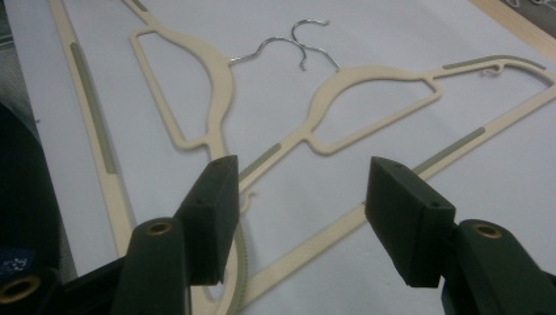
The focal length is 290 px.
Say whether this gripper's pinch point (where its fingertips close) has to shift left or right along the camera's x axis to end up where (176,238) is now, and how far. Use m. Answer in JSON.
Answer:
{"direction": "left", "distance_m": 0.031}

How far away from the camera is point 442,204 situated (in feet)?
0.230

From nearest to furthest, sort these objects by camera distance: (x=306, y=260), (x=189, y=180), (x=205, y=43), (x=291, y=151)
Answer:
(x=306, y=260) < (x=189, y=180) < (x=291, y=151) < (x=205, y=43)

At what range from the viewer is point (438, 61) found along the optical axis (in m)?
0.308

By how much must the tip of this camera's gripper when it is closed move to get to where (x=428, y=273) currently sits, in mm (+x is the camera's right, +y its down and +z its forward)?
(30, 23, -40)

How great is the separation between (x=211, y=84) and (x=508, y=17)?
17.10 inches

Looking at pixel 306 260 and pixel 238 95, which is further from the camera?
pixel 238 95

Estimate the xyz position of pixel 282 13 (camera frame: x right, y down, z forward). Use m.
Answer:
(0.006, -0.162, 0.320)

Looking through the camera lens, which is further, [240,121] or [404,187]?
[240,121]

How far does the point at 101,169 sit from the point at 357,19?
12.00 inches

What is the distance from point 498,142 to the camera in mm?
258

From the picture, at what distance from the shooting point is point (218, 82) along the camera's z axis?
0.257 meters

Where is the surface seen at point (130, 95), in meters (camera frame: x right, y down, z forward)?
(-0.125, -0.053, 0.242)

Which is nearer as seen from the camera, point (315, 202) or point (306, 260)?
point (306, 260)

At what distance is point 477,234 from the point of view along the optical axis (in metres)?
0.064

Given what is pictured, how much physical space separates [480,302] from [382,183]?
0.135ft

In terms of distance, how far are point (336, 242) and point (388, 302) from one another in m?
0.048

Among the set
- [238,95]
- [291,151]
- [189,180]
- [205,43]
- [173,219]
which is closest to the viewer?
[173,219]

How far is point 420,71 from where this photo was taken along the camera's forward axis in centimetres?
29.4

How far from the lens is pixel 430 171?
233mm

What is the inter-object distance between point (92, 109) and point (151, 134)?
0.183 ft

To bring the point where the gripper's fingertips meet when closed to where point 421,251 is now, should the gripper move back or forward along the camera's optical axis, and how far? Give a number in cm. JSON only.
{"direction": "back", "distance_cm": 4.1}

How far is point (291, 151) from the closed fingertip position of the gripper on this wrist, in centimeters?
11.8

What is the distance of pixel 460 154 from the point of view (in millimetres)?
246

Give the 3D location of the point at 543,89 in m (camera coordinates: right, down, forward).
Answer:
(0.283, -0.072, 0.302)

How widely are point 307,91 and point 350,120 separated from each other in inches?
1.90

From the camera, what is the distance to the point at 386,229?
3.34 inches
